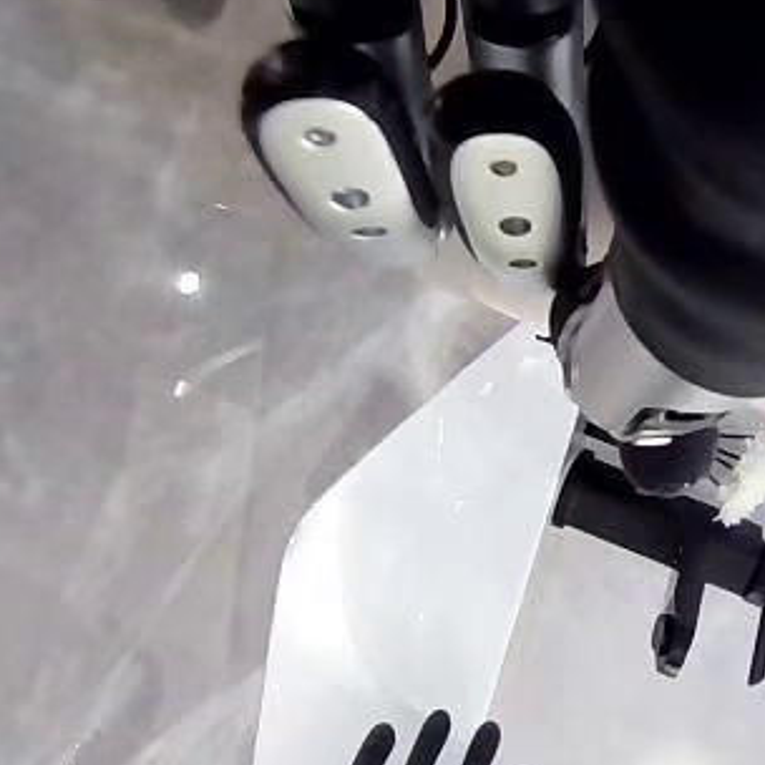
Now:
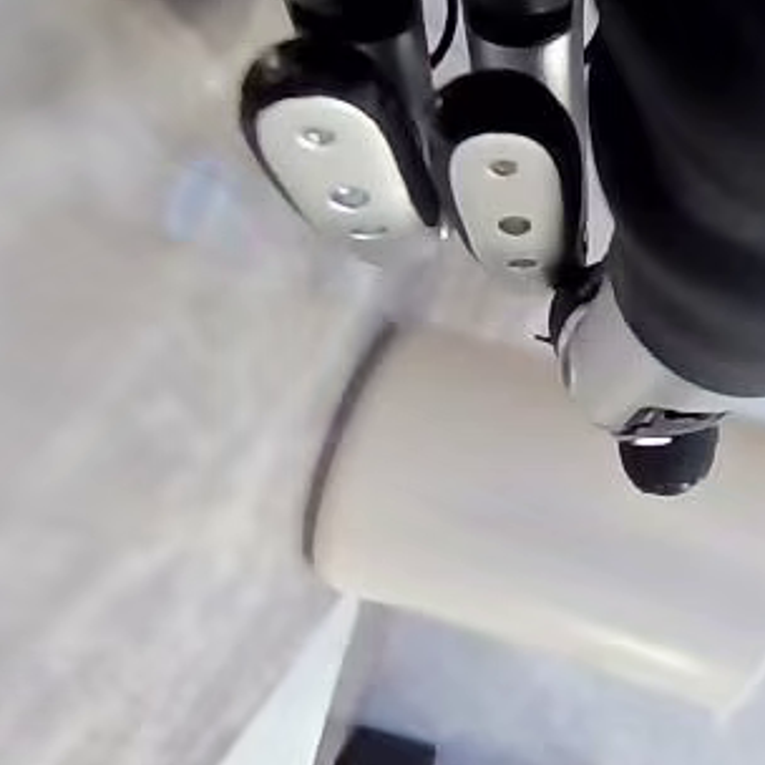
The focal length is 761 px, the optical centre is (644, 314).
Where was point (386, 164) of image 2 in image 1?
on the gripper
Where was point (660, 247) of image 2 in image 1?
on the gripper
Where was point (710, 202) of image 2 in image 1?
on the gripper
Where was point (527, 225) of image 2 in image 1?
on the gripper
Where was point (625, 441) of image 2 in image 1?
on the gripper
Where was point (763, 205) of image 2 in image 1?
on the gripper
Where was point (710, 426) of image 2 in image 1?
on the gripper
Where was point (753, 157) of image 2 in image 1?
on the gripper
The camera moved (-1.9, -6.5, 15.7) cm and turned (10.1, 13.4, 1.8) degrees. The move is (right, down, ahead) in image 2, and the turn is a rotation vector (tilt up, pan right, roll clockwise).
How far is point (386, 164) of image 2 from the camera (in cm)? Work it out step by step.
Same point in image 1: it moves with the camera, so can't triangulate
Depth by eye ≈ 10.1 cm
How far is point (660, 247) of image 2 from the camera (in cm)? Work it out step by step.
Same point in image 1: it moves with the camera, so can't triangulate
Depth by eye ≈ 7.4 cm
